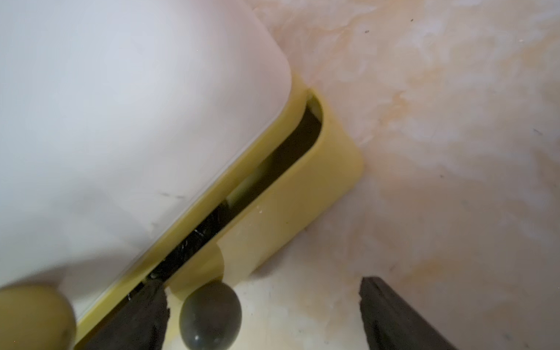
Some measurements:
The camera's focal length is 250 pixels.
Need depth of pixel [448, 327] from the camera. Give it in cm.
About 10.9cm from the camera.
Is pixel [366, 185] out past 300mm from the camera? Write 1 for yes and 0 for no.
0
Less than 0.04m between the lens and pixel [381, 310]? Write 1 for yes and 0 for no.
0
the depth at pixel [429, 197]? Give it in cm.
Estimated at 11.8cm.
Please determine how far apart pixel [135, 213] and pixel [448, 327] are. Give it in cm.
My estimate is 12.5cm.
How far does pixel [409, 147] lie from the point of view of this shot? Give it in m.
It's 0.125m away.
